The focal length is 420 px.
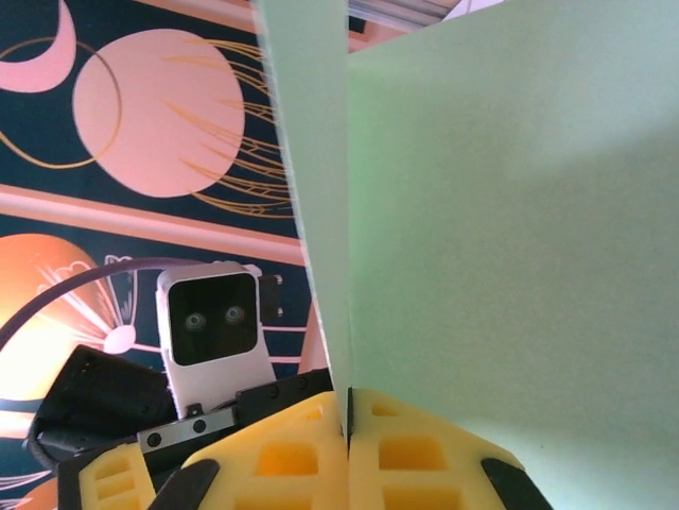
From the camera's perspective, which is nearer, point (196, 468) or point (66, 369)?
point (196, 468)

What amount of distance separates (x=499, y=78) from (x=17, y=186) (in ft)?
2.325

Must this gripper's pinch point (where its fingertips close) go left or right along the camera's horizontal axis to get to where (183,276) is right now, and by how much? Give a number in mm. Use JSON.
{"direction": "left", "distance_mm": 73}

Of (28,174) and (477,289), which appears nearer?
(477,289)

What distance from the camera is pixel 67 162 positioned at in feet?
2.076

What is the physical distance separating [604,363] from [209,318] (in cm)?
16.6

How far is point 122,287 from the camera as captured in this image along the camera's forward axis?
0.654 metres

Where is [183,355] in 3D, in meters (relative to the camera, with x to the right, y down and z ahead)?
(-0.073, 0.045, 0.195)

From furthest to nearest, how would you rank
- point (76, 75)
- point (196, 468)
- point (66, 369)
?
point (76, 75) > point (66, 369) > point (196, 468)

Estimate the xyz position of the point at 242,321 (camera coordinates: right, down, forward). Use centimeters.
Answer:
(-4.7, 3.0, 20.5)

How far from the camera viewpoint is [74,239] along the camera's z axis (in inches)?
25.44

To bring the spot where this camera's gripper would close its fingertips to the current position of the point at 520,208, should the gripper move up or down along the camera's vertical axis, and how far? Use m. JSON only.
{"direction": "up", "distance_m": 0.056}

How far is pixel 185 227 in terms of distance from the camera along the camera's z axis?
673 mm

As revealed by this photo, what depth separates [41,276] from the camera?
2.106 feet

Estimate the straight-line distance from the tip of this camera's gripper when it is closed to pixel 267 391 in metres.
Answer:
0.123

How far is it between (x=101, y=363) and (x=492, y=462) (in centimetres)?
23.9

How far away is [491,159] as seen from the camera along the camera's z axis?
7.20 inches

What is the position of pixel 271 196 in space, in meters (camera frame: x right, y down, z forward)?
(-0.112, -0.104, 0.688)

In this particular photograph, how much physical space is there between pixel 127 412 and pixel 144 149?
0.523 m

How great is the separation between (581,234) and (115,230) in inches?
26.22

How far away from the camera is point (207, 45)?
25.50 inches

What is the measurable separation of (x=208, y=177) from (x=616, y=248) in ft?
2.018

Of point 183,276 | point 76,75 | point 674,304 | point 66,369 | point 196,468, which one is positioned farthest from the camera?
point 76,75

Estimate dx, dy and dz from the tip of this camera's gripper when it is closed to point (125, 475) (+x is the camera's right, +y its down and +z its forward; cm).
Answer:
(-7.6, 4.0, 5.1)

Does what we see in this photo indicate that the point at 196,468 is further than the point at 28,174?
No

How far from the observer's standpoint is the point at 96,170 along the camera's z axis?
2.103ft

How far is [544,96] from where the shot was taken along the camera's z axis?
18.0 cm
